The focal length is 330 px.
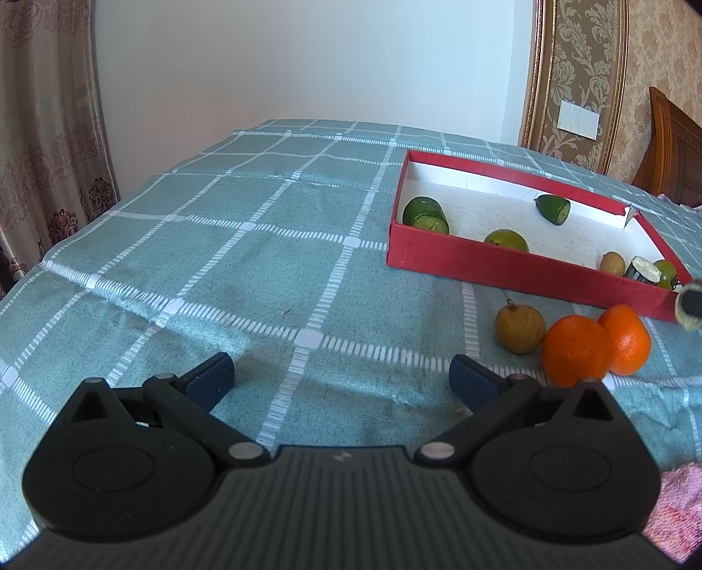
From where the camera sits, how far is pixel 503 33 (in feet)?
2.046

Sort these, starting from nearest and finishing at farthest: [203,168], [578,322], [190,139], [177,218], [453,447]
[453,447] < [578,322] < [177,218] < [203,168] < [190,139]

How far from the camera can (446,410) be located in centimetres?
13.5

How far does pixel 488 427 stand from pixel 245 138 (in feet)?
1.814

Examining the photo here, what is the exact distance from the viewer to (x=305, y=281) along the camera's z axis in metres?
0.207

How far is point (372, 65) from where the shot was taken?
0.699 meters

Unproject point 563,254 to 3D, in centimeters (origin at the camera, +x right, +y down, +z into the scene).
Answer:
(19.9, -2.2, 24.5)

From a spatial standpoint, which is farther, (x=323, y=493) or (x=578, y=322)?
(x=578, y=322)

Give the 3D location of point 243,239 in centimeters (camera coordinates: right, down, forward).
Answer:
(-7.7, -3.0, 24.4)

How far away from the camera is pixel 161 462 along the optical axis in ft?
0.165

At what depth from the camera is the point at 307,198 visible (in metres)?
0.306

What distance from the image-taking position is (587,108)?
65.9 cm

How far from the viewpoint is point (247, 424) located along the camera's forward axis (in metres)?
0.127

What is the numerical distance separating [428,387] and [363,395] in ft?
0.103

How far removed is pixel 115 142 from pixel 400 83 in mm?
833

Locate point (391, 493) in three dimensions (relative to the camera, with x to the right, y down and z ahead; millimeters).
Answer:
(9, 39, 49)

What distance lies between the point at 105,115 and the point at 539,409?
3.608ft

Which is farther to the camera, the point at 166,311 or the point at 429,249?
the point at 429,249

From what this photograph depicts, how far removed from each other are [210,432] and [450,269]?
17.8 cm

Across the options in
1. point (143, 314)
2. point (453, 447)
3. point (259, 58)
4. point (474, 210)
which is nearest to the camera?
point (453, 447)

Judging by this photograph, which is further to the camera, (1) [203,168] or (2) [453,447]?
(1) [203,168]

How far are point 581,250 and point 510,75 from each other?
0.737 m

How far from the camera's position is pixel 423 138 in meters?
0.542
